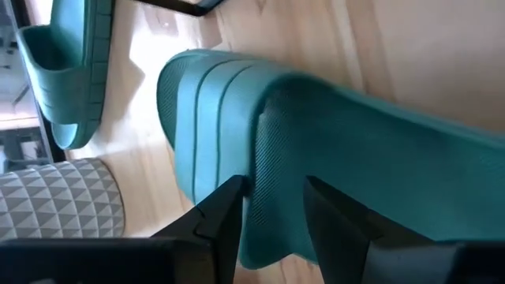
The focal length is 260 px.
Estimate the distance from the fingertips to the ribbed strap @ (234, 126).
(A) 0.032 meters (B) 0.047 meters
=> (A)
